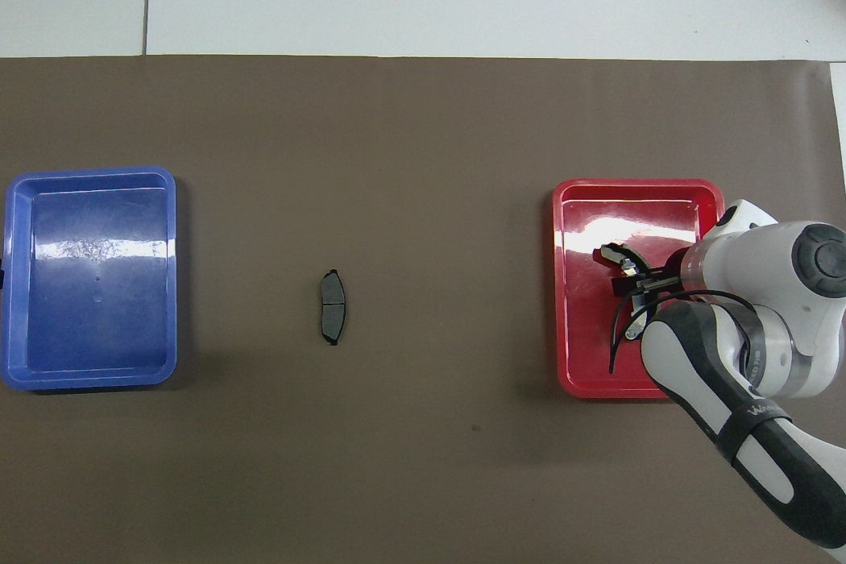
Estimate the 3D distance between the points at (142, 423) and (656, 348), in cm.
70.8
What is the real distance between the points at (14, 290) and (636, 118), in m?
1.01
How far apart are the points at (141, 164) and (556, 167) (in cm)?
66.0
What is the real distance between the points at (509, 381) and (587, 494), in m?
0.20
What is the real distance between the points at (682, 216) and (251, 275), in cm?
68.5
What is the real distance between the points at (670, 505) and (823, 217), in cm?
51.5
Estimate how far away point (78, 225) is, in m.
0.87
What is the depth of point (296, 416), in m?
0.84
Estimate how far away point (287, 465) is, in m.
0.83
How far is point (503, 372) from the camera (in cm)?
84.3
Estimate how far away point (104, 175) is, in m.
0.85
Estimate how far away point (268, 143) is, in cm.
88.7
